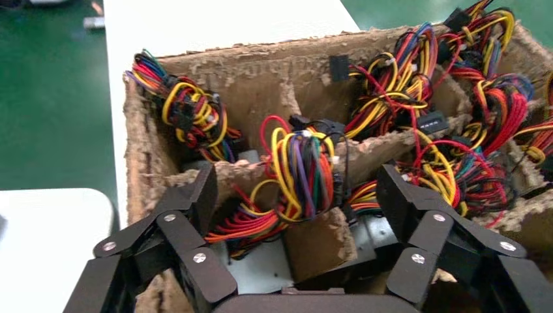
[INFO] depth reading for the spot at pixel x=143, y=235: 9.9 centimetres
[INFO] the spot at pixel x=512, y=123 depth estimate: 21.5 centimetres
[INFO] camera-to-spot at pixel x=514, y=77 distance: 23.9 centimetres
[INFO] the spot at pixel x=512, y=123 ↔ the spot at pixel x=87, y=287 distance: 27.7 centimetres
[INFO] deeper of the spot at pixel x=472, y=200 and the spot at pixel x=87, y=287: the spot at pixel x=472, y=200
